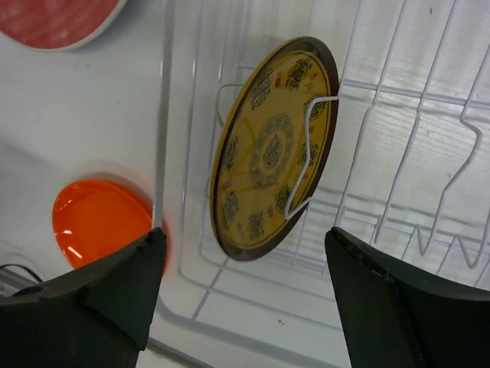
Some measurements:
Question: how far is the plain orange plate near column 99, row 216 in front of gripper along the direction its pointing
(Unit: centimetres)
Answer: About 12.8 centimetres.

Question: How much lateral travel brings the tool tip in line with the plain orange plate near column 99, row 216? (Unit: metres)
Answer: That's 0.169 metres to the left.

